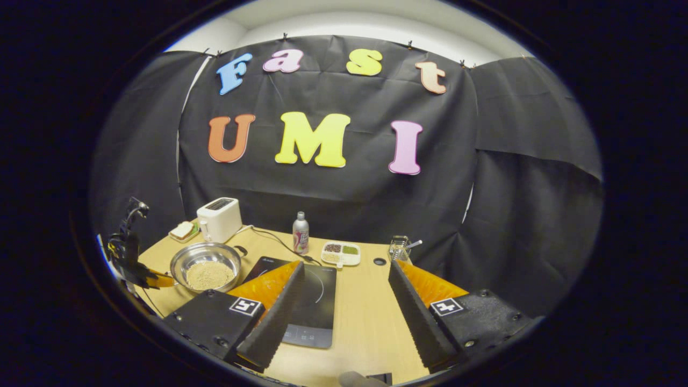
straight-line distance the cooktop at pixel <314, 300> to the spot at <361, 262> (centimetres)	32
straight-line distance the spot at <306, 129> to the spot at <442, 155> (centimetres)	72
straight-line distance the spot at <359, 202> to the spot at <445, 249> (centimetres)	64
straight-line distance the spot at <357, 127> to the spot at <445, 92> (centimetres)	61
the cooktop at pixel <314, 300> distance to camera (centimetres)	39
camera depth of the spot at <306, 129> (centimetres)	82
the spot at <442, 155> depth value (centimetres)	79
